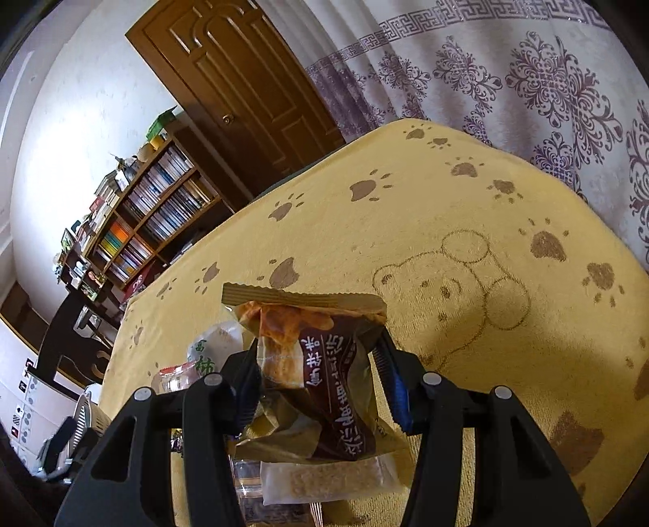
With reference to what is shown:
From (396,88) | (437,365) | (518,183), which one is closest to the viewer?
(437,365)

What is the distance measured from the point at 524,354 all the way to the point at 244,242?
36.6 centimetres

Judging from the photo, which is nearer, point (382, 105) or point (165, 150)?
point (382, 105)

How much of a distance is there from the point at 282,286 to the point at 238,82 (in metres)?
1.56

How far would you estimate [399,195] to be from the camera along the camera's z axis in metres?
0.25

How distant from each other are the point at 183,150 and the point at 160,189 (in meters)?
0.37

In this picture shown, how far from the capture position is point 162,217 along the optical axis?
1.56m

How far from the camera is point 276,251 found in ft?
1.00

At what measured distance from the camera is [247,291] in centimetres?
10.0

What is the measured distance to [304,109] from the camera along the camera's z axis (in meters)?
1.35

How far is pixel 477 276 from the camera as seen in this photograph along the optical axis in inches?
6.03

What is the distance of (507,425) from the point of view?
48 millimetres

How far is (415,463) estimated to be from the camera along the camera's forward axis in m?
0.10

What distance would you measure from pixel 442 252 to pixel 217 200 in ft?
5.16

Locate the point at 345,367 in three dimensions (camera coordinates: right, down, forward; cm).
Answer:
(0.8, 3.7, 8.6)

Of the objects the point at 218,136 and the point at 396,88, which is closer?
the point at 396,88

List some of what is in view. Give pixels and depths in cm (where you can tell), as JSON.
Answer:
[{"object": "clear-wrapped cracker bar", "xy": [325, 478]}, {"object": "yellow paw-print tablecloth", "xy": [467, 211], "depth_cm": 19.2}]

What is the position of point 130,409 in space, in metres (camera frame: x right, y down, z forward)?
(-0.061, 0.045, 0.051)
